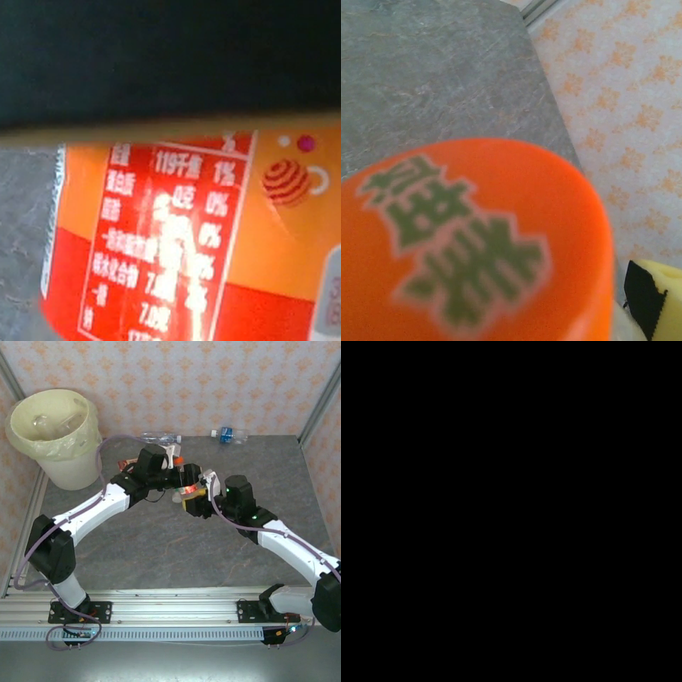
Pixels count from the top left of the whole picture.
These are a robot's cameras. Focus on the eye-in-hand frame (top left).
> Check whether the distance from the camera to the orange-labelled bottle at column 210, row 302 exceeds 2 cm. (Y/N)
Y
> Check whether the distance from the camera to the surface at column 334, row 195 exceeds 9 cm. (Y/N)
N
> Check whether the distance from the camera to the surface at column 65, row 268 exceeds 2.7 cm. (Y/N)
Y
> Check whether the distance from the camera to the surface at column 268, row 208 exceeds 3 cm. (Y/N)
Y
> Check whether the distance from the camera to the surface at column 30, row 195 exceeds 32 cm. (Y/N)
Y
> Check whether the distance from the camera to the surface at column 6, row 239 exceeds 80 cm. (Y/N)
N
